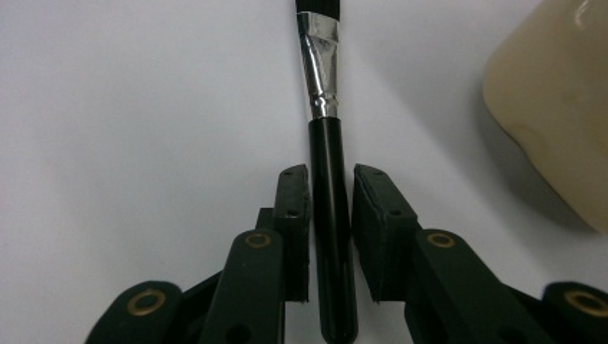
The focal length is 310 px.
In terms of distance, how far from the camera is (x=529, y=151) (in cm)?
10.8

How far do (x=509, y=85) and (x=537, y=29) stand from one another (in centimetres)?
1.8

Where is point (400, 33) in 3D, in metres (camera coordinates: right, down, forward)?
(0.041, -0.058, 0.131)

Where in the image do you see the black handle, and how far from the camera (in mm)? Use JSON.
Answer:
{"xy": [326, 144], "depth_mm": 92}

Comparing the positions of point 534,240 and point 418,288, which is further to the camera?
point 534,240

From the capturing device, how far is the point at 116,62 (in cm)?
12.7

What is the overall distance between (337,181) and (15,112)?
129mm

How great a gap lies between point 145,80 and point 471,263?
12.8 cm

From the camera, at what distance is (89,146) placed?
0.118 metres

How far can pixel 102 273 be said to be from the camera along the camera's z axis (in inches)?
4.20

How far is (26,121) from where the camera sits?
4.73 inches

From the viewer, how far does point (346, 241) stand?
3.38 inches

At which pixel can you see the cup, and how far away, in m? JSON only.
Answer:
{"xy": [559, 108], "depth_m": 0.088}

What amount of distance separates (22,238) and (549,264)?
0.608 ft

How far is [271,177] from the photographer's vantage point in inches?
4.54

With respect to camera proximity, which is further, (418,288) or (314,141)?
(314,141)

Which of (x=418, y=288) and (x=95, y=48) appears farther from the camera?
(x=95, y=48)

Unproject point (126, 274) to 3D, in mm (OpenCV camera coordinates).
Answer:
(-61, 35, 106)

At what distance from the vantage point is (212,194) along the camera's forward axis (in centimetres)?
11.4
